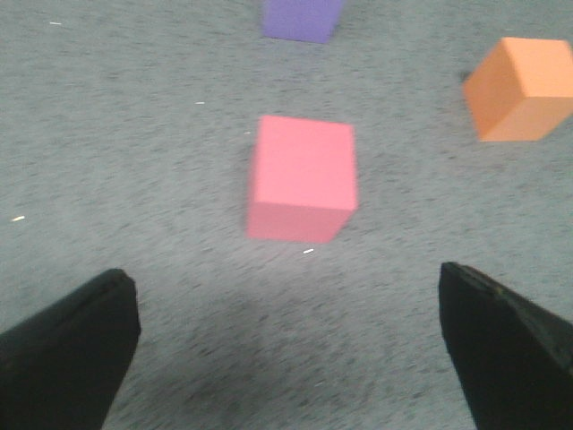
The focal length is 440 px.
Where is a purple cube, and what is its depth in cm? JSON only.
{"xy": [295, 20], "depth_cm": 37.3}
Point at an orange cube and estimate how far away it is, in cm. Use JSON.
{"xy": [517, 93], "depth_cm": 33.5}
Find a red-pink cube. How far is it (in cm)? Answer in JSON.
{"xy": [303, 188], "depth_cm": 25.7}
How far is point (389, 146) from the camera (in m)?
0.36
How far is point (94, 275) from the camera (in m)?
0.27
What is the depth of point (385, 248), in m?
0.32
